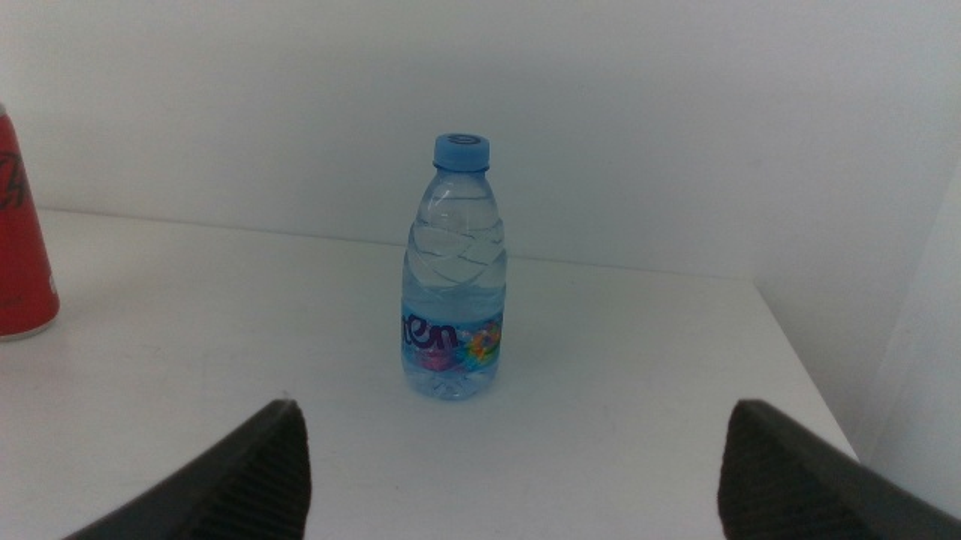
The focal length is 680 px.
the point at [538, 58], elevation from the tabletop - 19 centimetres
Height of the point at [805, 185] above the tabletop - 11 centimetres
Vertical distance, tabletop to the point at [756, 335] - 0 centimetres
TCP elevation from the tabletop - 19 centimetres
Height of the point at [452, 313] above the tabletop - 7 centimetres
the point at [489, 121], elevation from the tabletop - 13 centimetres
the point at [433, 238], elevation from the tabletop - 12 centimetres
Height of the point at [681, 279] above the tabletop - 0 centimetres
